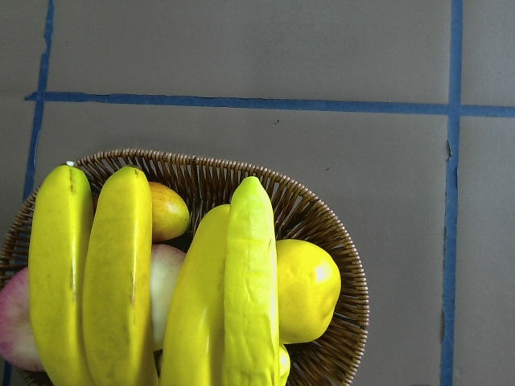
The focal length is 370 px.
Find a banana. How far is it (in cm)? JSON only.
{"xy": [63, 208], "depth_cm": 26.3}
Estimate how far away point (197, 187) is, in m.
0.33
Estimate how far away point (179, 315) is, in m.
0.24
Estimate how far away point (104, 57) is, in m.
0.37
